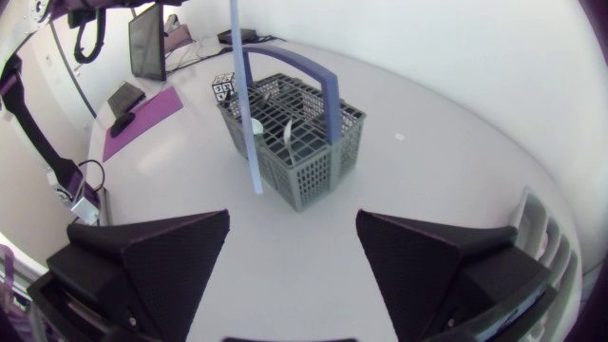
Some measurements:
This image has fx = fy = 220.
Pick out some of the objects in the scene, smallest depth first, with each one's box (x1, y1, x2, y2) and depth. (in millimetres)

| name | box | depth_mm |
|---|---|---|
| gray cutlery basket | [218, 47, 366, 212] | 285 |
| black and white cube | [212, 72, 236, 102] | 559 |
| black computer mouse | [110, 112, 136, 138] | 580 |
| purple desk mat | [103, 86, 183, 162] | 661 |
| black monitor | [129, 4, 166, 81] | 729 |
| black keyboard | [108, 82, 145, 118] | 758 |

